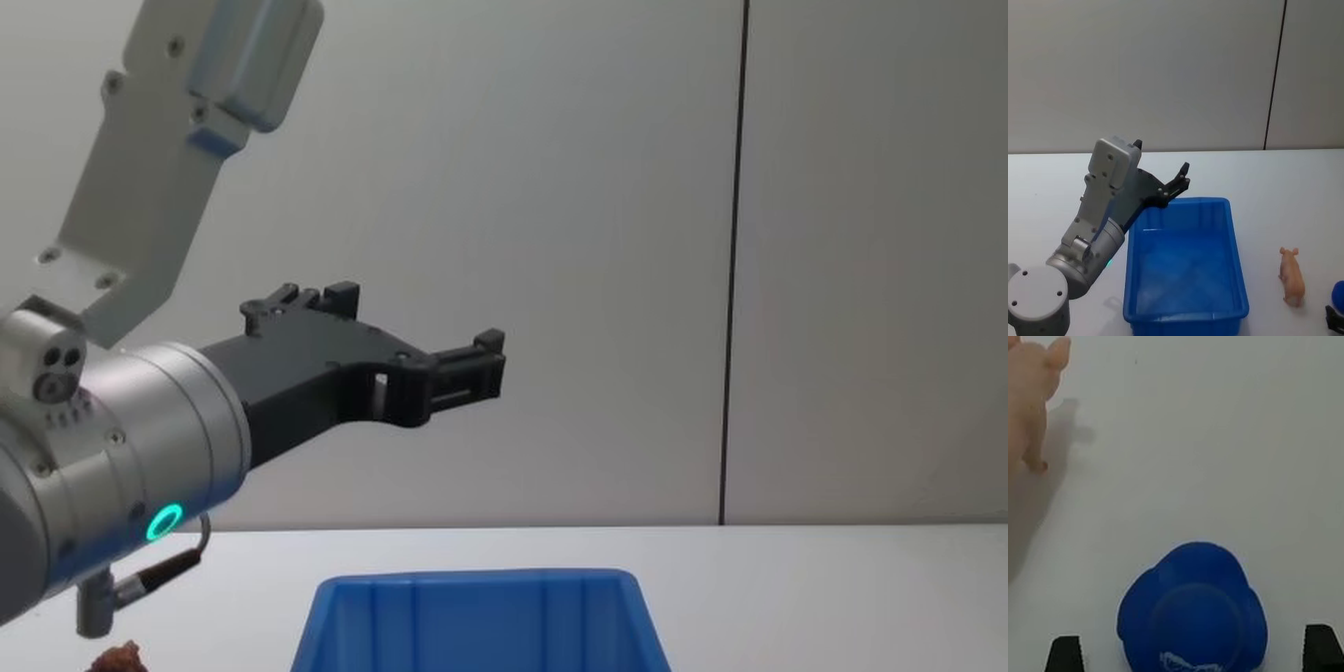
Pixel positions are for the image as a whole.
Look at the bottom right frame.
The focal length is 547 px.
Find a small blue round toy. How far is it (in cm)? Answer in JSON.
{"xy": [1192, 621], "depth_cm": 15.0}
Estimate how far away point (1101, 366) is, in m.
0.258
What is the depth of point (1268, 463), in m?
0.239
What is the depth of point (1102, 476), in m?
0.225
